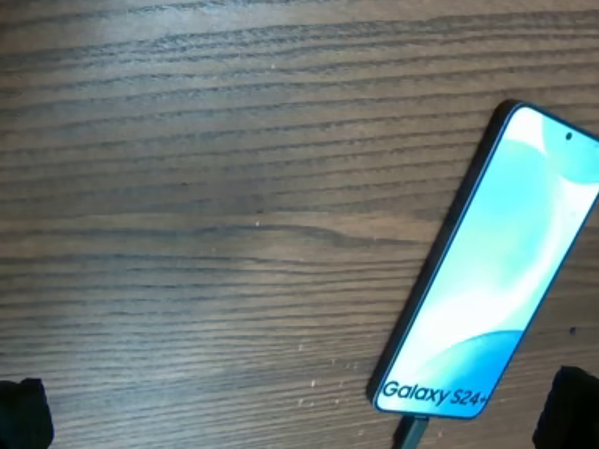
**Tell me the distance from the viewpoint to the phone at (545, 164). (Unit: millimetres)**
The camera is 227 millimetres from the phone at (545, 164).

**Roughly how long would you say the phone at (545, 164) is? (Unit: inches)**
Looks like 6 inches.

